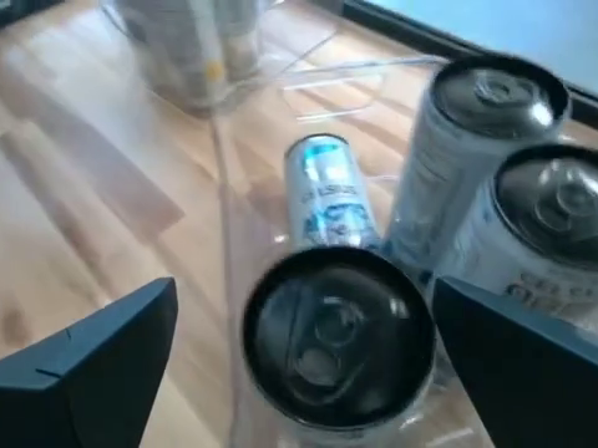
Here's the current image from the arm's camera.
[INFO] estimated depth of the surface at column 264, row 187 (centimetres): 35.5
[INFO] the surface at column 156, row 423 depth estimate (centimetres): 24.5
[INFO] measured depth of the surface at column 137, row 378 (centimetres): 8.1
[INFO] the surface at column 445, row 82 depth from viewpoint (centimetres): 17.1
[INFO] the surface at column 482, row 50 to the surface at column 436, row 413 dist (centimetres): 37.3
